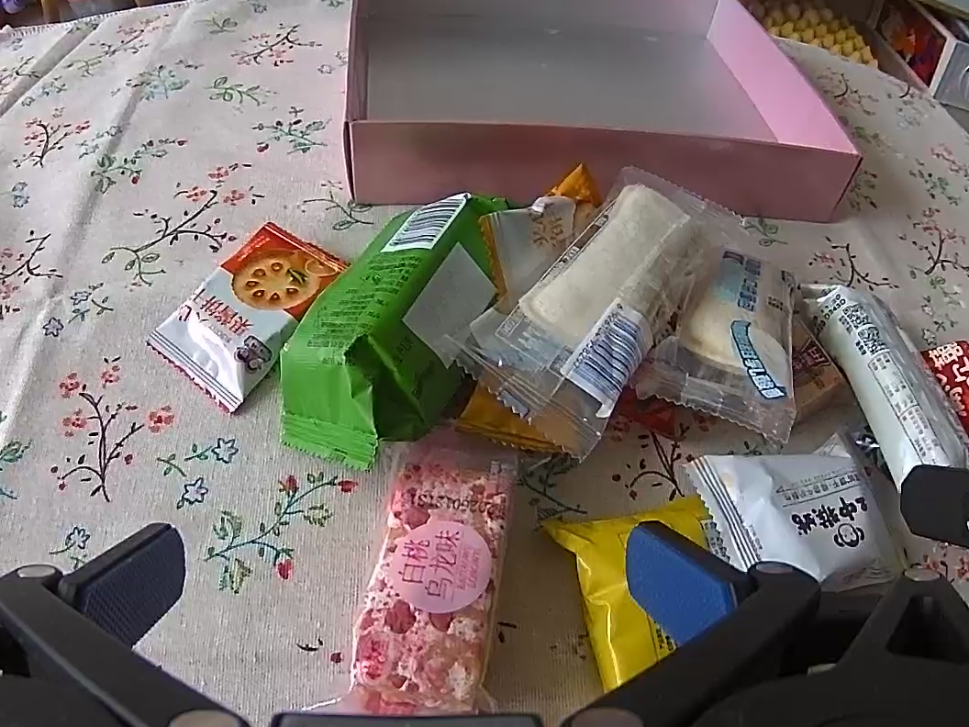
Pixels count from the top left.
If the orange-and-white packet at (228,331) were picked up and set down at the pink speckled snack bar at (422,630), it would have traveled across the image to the right.
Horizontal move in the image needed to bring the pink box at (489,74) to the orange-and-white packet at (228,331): left.
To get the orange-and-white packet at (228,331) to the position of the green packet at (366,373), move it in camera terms 2.1 inches right, 0.6 inches down and 2.0 inches back.
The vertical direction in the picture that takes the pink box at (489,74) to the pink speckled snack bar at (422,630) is down.
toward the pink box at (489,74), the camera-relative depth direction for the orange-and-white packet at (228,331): farther
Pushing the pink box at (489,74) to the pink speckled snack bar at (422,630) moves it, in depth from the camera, closer
